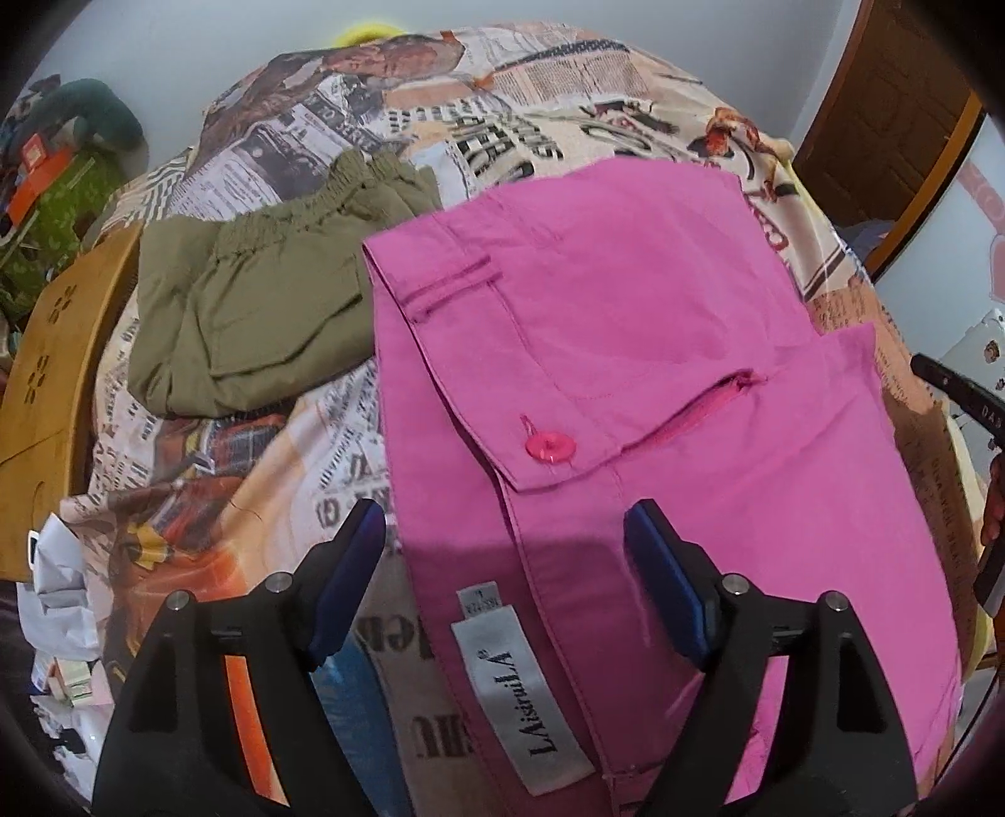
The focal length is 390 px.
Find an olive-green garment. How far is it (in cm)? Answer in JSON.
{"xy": [252, 315], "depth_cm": 21.3}
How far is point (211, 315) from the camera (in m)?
0.21
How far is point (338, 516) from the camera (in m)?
0.16
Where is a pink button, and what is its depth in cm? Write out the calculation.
Position in the image: (551, 446)
Edges: (524, 448), (576, 448)
Span in the image = 576 - 524 = 52 px
Actual span ≈ 1.8 cm
Distance = focal length × actual span / span in the image = 390 × 1.8 / 52 = 13.5 cm
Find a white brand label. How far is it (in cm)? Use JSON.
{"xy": [524, 697], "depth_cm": 8.3}
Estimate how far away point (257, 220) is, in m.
0.25
